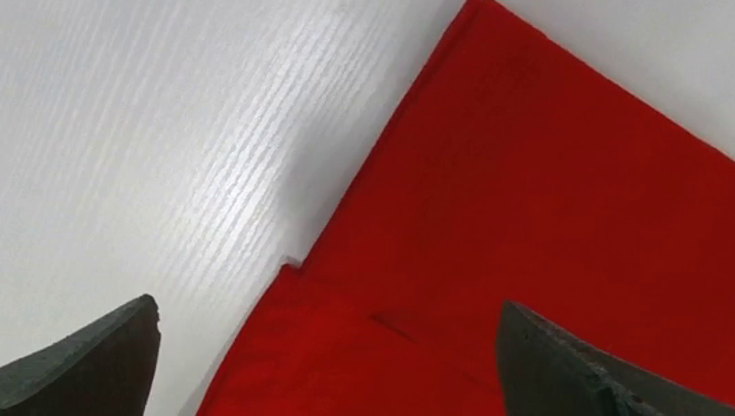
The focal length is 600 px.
**Now determine: point column 136, row 342 or point column 448, row 253, which is farther from the camera?
[A] point column 448, row 253
[B] point column 136, row 342**
[A] point column 448, row 253

**what is distance of point column 218, row 72 to the camera
[A] 0.38 m
[B] 0.12 m
[C] 0.21 m**
[C] 0.21 m

**Give me the range from the camera to point column 300, row 261.
[A] 0.12 m
[B] 0.23 m**
[B] 0.23 m

